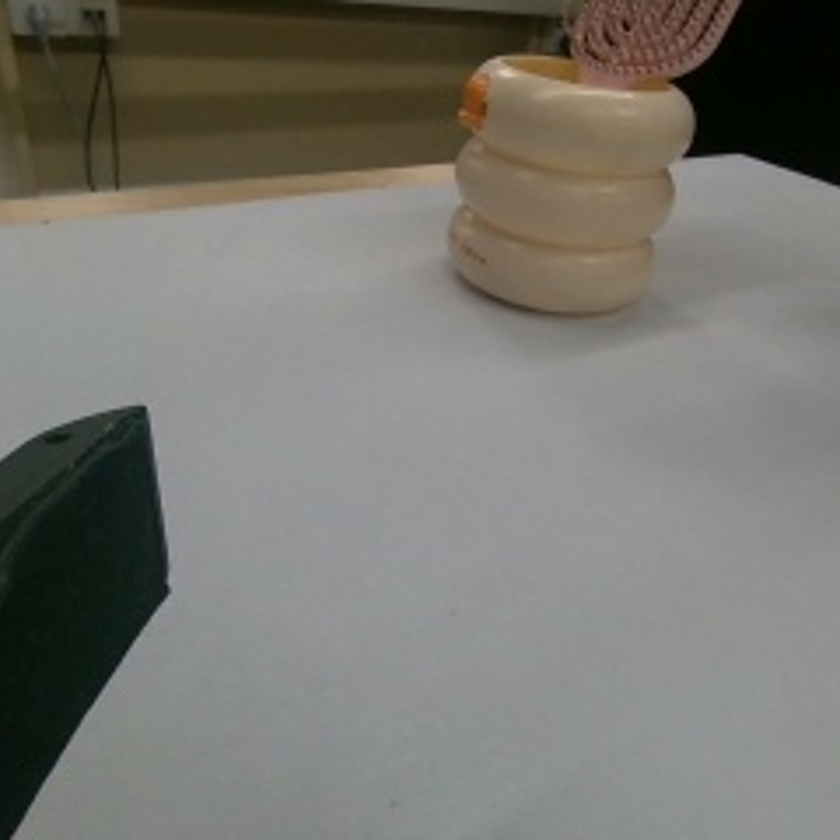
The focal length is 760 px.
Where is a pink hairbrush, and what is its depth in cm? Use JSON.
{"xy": [638, 40], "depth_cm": 31.0}
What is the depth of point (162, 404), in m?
0.261
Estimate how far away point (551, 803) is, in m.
0.157
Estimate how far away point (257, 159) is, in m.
1.581
